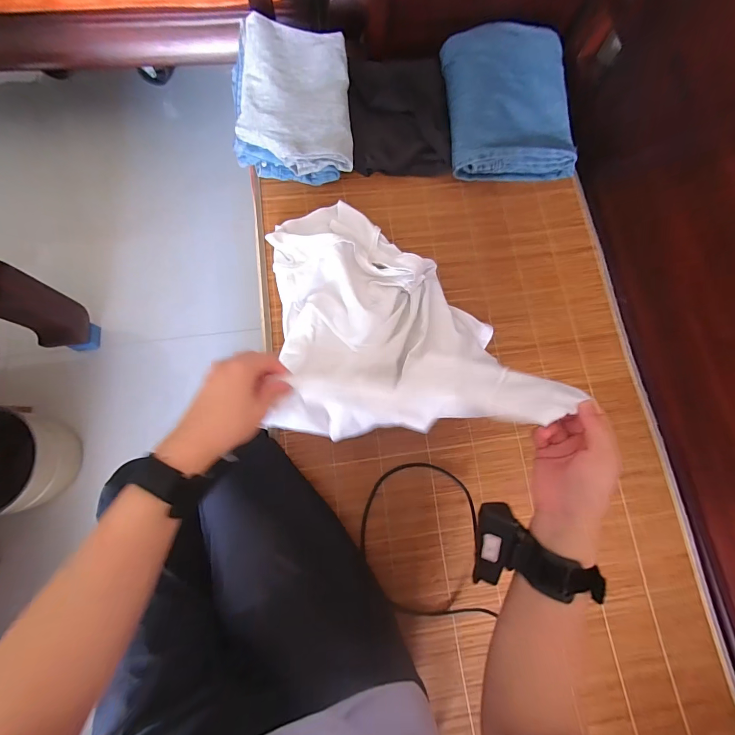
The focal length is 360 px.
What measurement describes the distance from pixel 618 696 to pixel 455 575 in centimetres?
24.9

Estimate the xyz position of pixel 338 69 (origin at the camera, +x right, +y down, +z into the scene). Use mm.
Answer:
(-49, -505, 605)

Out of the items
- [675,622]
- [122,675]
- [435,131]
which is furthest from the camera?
[435,131]

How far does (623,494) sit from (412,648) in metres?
0.37

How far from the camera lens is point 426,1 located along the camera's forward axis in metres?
0.62

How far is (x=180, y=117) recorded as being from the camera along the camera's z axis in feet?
3.98

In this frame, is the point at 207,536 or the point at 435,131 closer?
the point at 207,536

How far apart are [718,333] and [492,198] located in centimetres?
40.0

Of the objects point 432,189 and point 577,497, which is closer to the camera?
point 577,497

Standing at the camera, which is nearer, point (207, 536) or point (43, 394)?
point (207, 536)

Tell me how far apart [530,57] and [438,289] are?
47.2 cm

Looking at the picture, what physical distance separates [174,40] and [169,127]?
0.40 meters

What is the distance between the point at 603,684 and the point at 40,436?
1.08 metres

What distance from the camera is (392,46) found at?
2.189 feet

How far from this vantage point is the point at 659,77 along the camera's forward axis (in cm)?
48.6

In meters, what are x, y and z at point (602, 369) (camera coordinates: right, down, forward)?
(0.388, 0.004, 0.588)

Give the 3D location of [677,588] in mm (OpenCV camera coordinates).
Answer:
(433, 308, 498)

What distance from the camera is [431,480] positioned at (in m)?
0.53

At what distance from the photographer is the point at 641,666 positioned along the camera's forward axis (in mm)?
475

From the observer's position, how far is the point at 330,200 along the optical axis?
0.63 meters

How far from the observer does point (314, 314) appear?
0.55 metres

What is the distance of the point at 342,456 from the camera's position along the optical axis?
0.53 metres

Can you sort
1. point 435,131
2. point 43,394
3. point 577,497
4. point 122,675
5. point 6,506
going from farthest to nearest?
1. point 43,394
2. point 6,506
3. point 435,131
4. point 122,675
5. point 577,497
